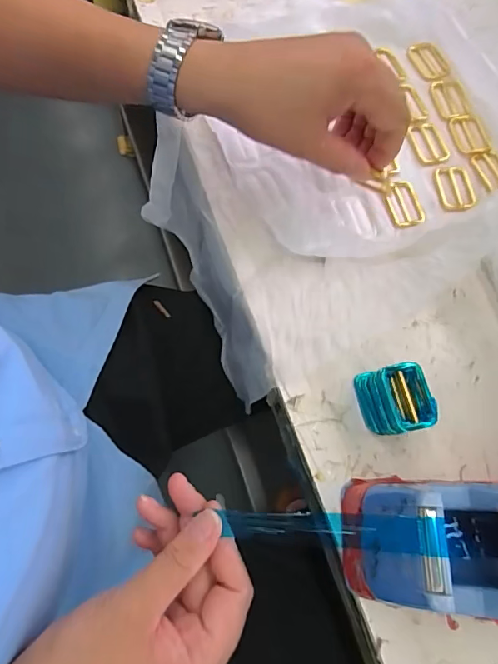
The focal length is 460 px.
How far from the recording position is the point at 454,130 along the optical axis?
0.461 metres

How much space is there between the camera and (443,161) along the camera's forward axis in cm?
44.6

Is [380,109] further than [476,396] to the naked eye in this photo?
No

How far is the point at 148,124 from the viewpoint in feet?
3.669

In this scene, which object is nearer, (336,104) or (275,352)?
(336,104)

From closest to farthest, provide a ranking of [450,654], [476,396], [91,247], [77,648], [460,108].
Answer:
[77,648] → [450,654] → [476,396] → [460,108] → [91,247]

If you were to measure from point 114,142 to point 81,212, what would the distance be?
238 mm

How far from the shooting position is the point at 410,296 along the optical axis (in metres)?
0.369

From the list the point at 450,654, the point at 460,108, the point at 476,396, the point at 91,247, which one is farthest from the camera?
the point at 91,247

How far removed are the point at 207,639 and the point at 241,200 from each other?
0.326 meters

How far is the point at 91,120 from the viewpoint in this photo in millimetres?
1333

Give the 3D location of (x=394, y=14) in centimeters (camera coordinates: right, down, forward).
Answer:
(13.8, -31.1, 46.7)

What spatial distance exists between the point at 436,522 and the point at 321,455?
0.104m

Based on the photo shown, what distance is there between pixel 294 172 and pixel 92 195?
1.079m

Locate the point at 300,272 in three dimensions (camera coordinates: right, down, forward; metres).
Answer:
(0.039, -0.050, 0.384)

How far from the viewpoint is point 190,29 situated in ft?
1.029

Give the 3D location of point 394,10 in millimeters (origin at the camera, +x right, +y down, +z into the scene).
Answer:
(139, -316, 468)

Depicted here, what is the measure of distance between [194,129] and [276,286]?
170 millimetres

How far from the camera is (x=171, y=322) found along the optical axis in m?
0.490

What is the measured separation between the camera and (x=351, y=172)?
0.353 meters

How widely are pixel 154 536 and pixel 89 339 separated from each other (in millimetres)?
201

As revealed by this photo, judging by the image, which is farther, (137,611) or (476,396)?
(476,396)

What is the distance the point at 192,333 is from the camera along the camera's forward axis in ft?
1.595
